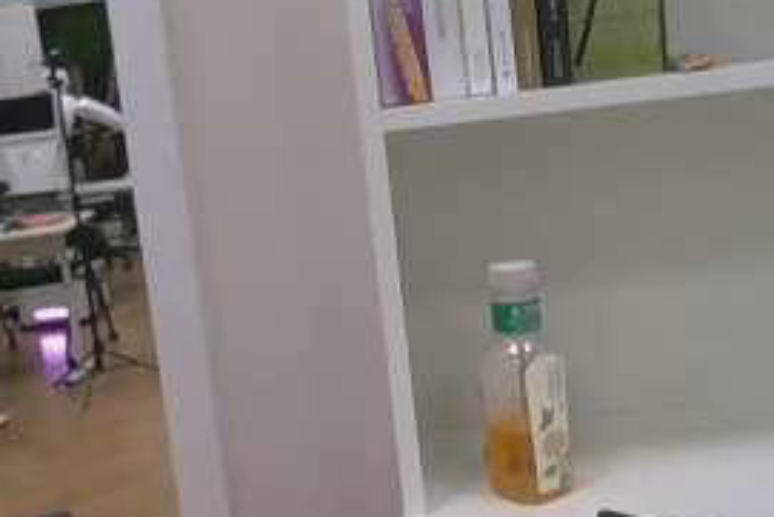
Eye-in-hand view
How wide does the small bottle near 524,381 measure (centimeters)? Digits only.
6.6
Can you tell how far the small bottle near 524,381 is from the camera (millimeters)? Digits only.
933
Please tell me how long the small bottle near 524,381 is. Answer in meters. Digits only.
0.203
